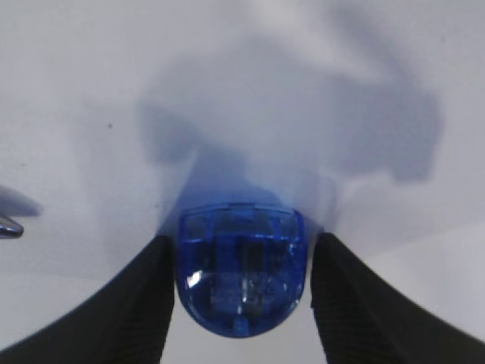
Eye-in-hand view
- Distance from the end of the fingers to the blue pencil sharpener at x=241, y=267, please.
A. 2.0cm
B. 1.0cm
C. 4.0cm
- A
